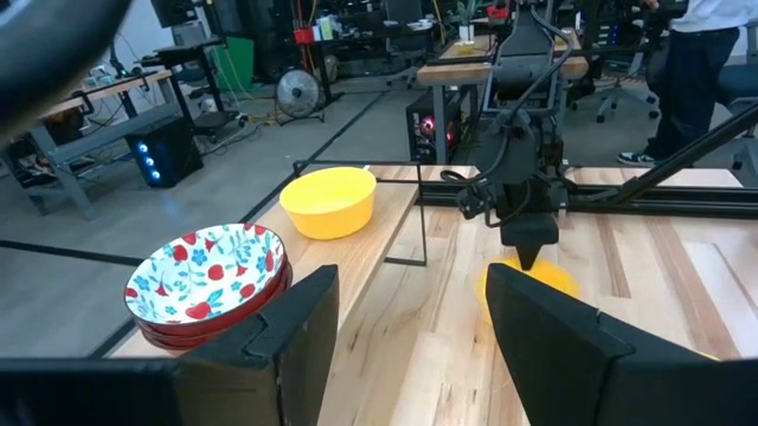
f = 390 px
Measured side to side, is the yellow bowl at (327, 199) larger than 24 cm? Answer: no
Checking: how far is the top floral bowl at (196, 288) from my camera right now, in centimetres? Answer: The camera is 33.8 cm from the top floral bowl at (196, 288).
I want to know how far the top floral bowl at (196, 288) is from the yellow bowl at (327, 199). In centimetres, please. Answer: Close to 19.2 cm.
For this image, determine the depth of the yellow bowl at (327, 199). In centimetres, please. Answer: Estimated at 48.1 cm.
